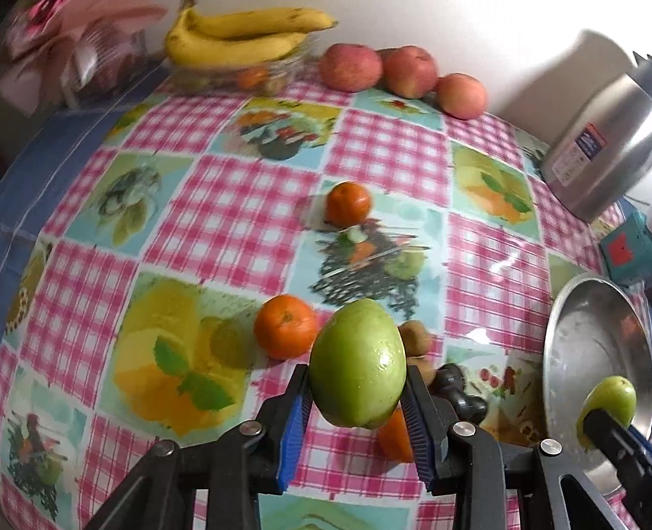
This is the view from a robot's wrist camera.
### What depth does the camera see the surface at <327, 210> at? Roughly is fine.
0.23 meters from the camera.

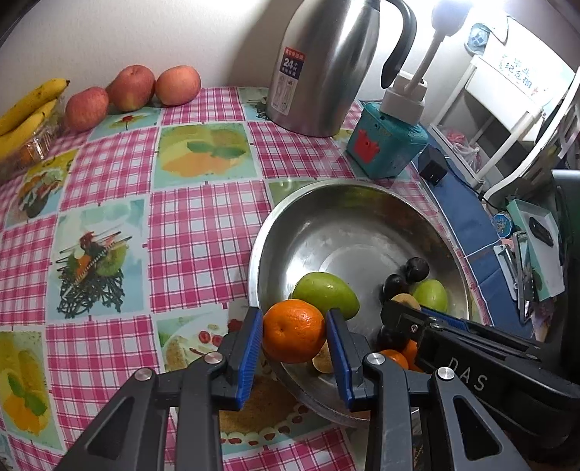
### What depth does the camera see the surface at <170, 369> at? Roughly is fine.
0.14 meters from the camera.

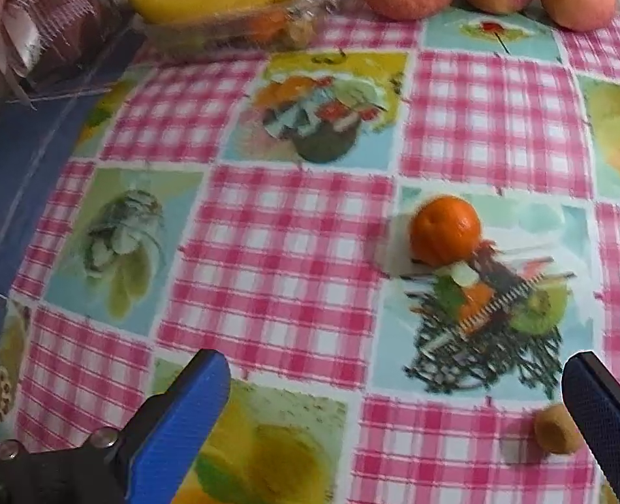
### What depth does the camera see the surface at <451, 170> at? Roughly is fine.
0.23 meters from the camera.

